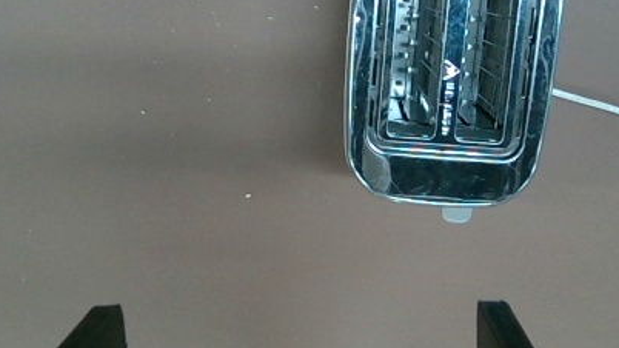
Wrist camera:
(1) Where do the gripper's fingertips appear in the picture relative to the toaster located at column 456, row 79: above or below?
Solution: below
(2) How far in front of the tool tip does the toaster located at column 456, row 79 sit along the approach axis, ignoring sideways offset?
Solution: 29.1 centimetres
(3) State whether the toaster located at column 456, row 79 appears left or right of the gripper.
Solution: right
